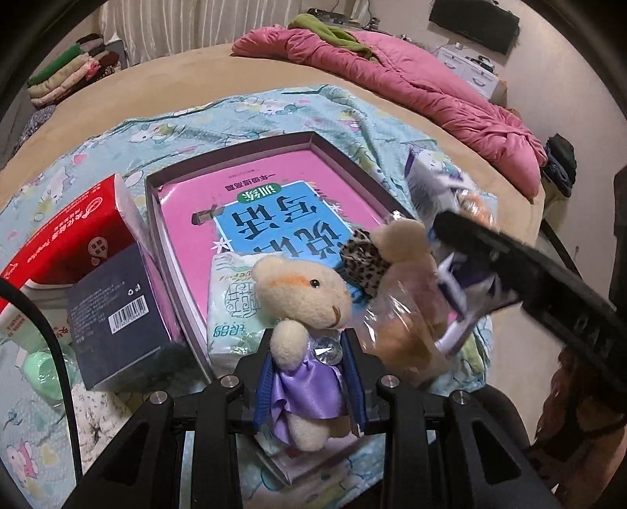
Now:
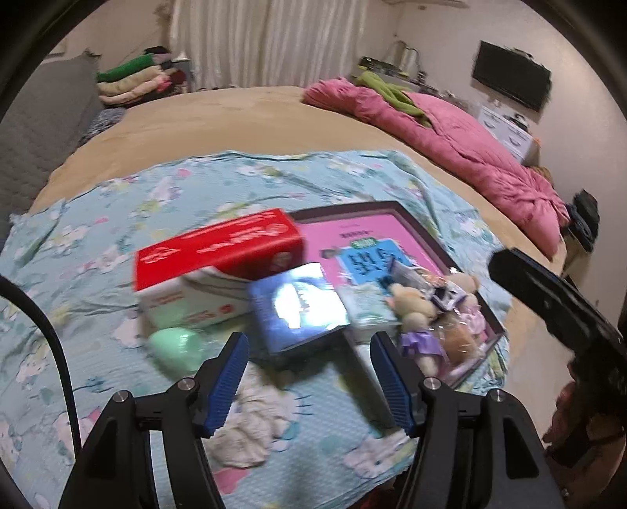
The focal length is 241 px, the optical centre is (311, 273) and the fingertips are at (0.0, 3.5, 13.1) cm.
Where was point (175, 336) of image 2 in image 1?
[36, 362]
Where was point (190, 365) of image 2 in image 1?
[54, 395]
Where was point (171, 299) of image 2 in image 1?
[18, 323]
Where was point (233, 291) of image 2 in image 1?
[63, 301]
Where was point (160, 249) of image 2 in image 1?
[9, 266]
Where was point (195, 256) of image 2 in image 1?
[26, 268]
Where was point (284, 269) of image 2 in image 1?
[104, 259]
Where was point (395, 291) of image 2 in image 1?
[260, 276]
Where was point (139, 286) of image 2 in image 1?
out of view
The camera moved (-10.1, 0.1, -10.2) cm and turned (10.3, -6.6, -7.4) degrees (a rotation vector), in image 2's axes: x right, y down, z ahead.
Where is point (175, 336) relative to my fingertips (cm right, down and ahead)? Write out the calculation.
In image 1: (36, 362)
Lens distortion: too large to triangulate
Depth by eye ≈ 19.6 cm
Right of the camera ≈ -12.8 cm
Down from the camera ≈ 5.9 cm
Offset = (right, down, depth) − fingertips = (-12.8, 5.9, 19.6) − (0.0, 3.5, 13.1) = (-12.8, 2.4, 6.5) cm
Between the fingers? no
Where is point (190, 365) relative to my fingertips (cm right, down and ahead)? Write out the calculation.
In image 1: (54, 395)
Lens distortion: too large to triangulate
Depth by eye ≈ 19.7 cm
Right of the camera ≈ -11.5 cm
Down from the camera ≈ 8.8 cm
Offset = (right, down, depth) − fingertips = (-11.5, 8.8, 19.7) − (0.0, 3.5, 13.1) = (-11.5, 5.3, 6.6) cm
Between the fingers? no
